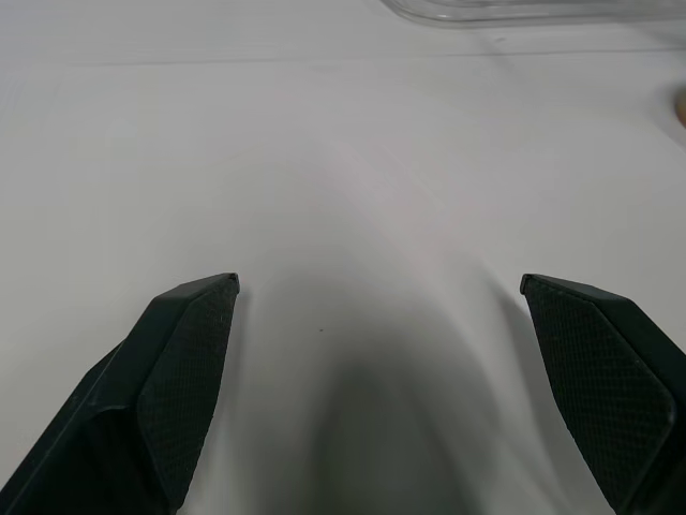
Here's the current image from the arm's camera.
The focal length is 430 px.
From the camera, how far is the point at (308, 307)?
Its depth is about 11.8 cm.
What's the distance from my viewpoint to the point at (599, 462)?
About 7.0 cm.
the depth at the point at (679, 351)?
Depth: 6.3 cm.
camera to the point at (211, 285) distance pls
It's 8.6 cm away.
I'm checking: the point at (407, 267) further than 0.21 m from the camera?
No
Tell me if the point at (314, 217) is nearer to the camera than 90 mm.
No
